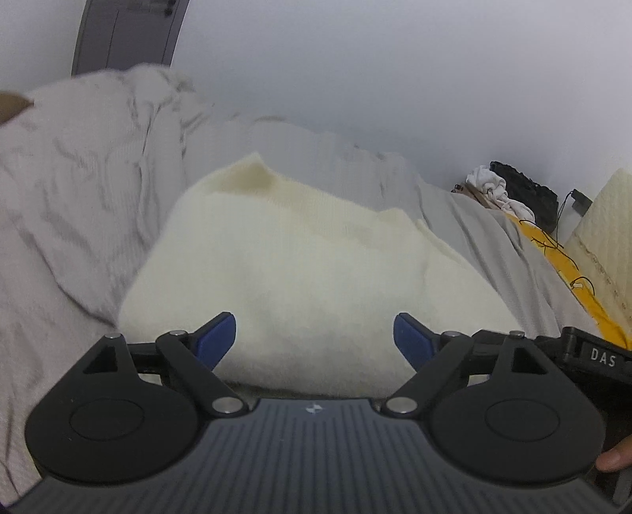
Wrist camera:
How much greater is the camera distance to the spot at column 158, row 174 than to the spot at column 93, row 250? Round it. 14 cm
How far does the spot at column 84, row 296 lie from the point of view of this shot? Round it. 21 cm
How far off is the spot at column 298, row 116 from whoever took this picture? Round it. 125 cm
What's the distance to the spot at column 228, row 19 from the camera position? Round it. 104 cm
